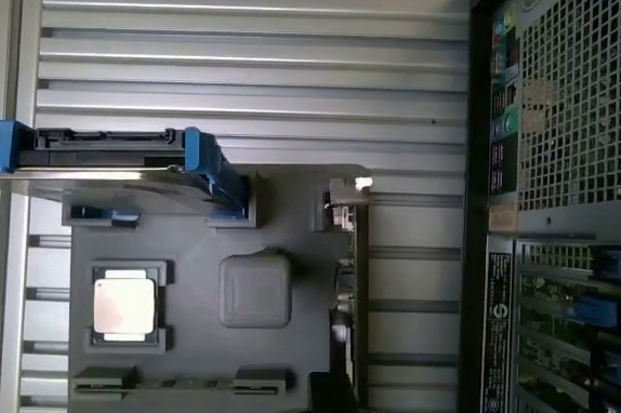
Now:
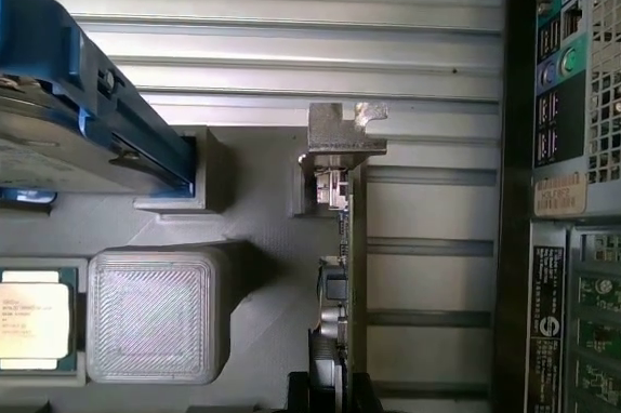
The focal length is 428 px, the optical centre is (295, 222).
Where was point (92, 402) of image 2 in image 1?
[167, 366]
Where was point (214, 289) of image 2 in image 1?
[285, 276]
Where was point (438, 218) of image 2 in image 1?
[421, 232]
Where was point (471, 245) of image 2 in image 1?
[444, 252]
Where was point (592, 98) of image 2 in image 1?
[522, 152]
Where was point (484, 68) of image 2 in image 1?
[455, 119]
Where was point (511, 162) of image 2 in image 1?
[474, 191]
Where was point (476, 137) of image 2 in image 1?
[449, 171]
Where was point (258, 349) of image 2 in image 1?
[288, 328]
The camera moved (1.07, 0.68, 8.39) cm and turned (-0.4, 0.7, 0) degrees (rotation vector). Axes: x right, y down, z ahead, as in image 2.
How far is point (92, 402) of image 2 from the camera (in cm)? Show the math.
In image 1: (167, 366)
Lens distortion: small
Corrected for the turn = (167, 366) rotated by (0.4, -0.7, 0) degrees = (162, 363)
Shift in x = 162 − 92 = 70 px
Pixels from centre = 162 − 295 = -133 px
Depth = (focal length × move right − pixels from centre × move ahead) ÷ shift = (428 × 1.07 − (-133) × 8.39) ÷ 70 = (457.96 − (-1115.87)) ÷ 70 = 1573.83 ÷ 70 = 22.5 cm
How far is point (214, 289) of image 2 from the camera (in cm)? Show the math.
In image 1: (285, 276)
Lens distortion: small
Corrected for the turn = (285, 276) rotated by (0.4, -0.7, 0) degrees = (280, 273)
Shift in x = 280 − 214 = 66 px
Pixels from centre = 280 − 295 = -15 px
Depth = (focal length × move right − pixels from centre × move ahead) ÷ shift = (428 × 1.07 − (-15) × 8.39) ÷ 66 = (457.96 − (-125.85)) ÷ 66 = 583.81 ÷ 66 = 8.8 cm
